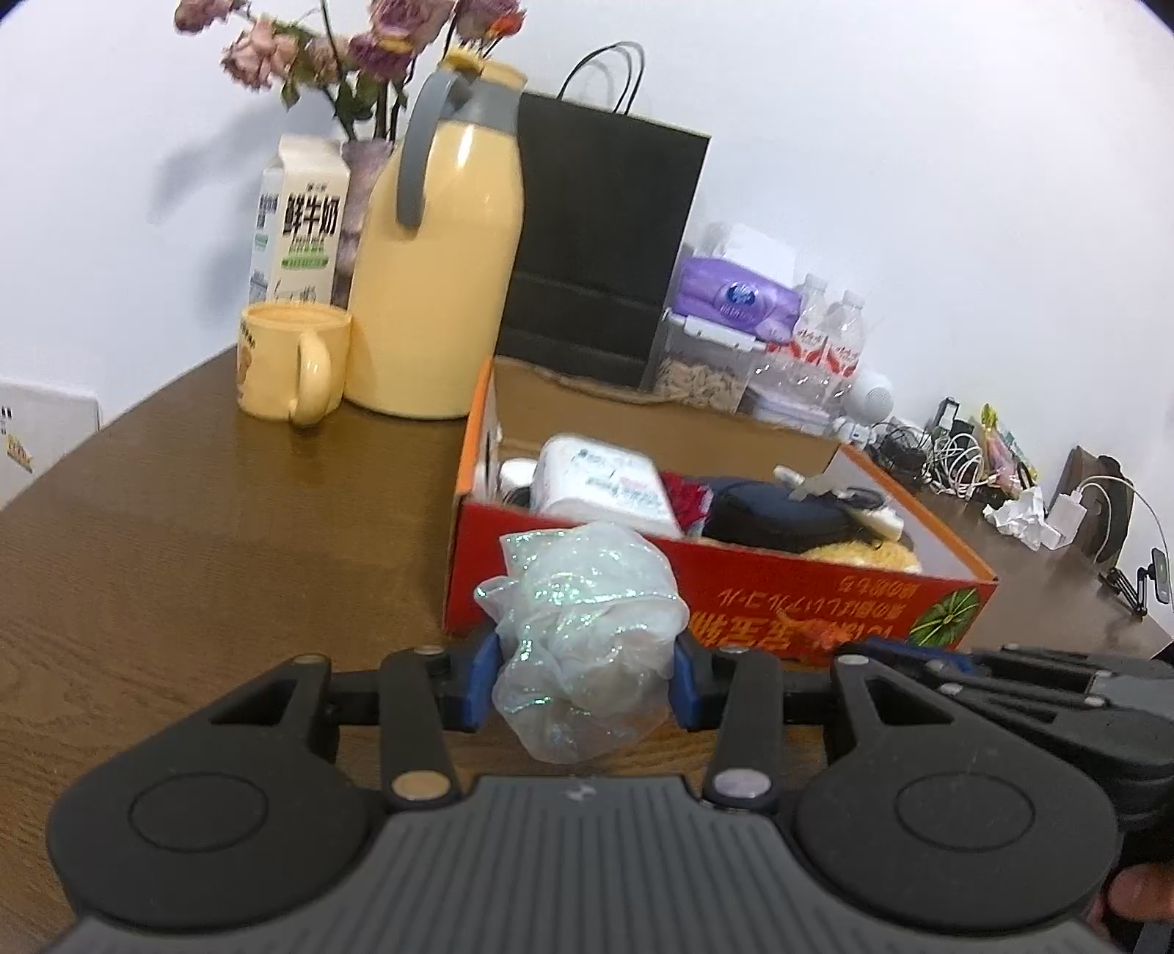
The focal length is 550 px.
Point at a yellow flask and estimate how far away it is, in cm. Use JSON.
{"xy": [439, 257], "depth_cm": 38.6}
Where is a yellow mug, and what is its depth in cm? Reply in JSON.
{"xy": [290, 360], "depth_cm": 35.5}
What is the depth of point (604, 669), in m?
0.115
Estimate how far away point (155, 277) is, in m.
0.554
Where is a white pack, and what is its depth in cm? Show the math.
Position in the image: (608, 483)
Opposite edges: (534, 470), (667, 496)
Span in the image = sqrt((667 - 534)**2 + (496 - 470)**2) = 136 px
Physical span ~ 6.4 cm
Distance from the camera = focal length * physical span / span in the image = 550 * 6.4 / 136 = 25.9 cm
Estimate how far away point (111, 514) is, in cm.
22.3
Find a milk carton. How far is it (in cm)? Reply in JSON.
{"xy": [304, 219], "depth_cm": 42.2}
